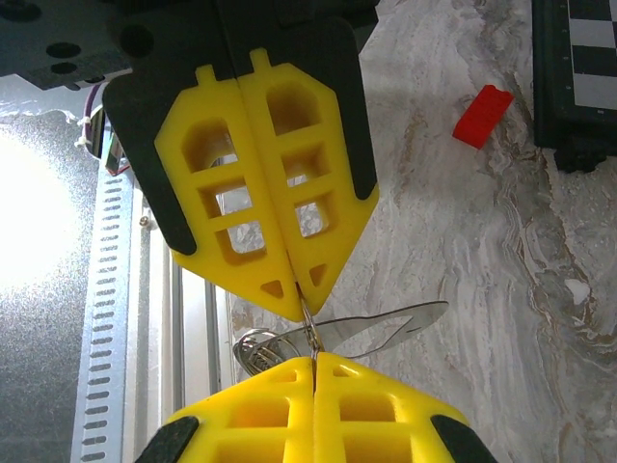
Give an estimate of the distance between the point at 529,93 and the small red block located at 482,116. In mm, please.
The distance of the point at 529,93 from the small red block located at 482,116 is about 83 millimeters.
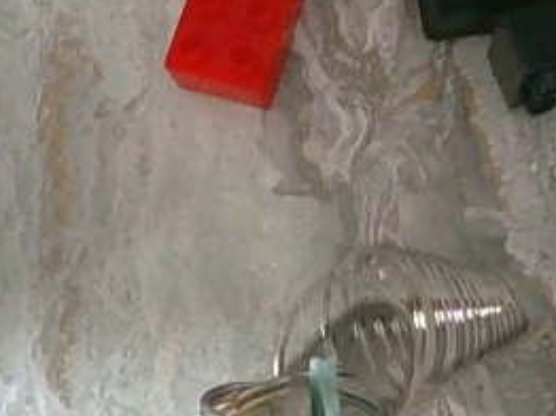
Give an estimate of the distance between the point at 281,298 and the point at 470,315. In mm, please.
The distance of the point at 281,298 from the point at 470,315 is about 55 millimeters.
